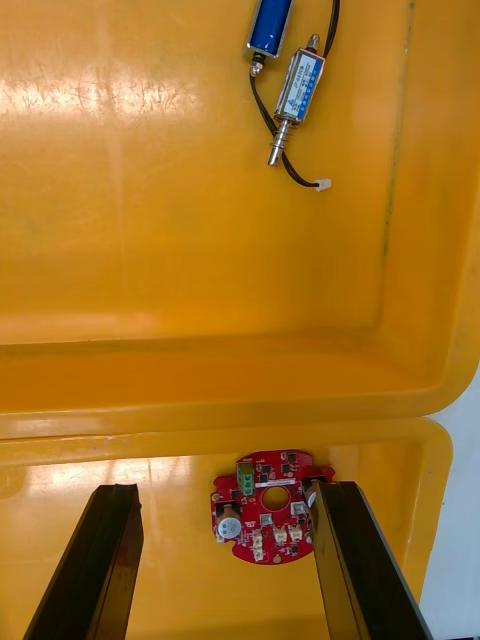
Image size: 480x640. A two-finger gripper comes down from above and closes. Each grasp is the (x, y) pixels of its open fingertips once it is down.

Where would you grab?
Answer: [[263, 181], [311, 39]]

